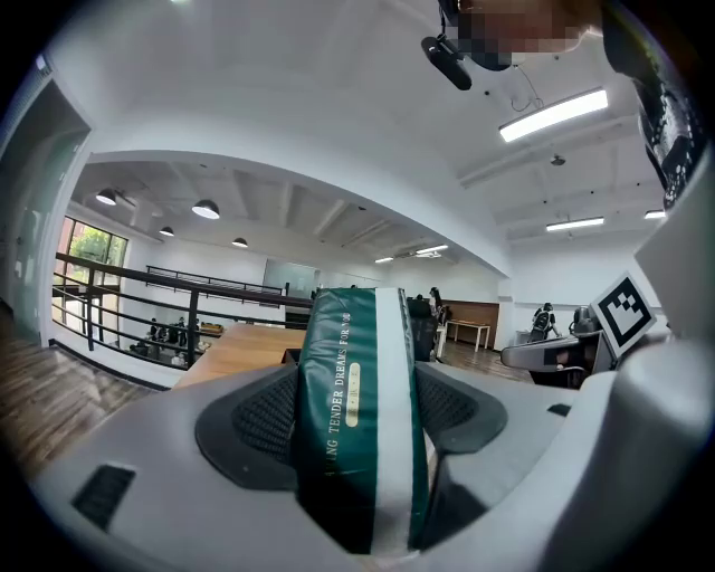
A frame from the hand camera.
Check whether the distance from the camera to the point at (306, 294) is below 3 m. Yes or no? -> no
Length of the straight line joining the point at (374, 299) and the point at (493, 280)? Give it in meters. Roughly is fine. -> roughly 5.9 m
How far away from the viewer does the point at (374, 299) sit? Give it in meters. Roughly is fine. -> roughly 0.1 m
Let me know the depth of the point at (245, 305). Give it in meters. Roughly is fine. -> roughly 5.4 m
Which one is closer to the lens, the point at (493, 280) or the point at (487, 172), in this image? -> the point at (487, 172)
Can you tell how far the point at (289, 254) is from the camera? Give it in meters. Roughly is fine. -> roughly 6.5 m
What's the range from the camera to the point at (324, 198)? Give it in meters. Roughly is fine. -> roughly 4.4 m
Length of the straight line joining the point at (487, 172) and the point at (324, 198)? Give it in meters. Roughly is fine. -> roughly 3.9 m
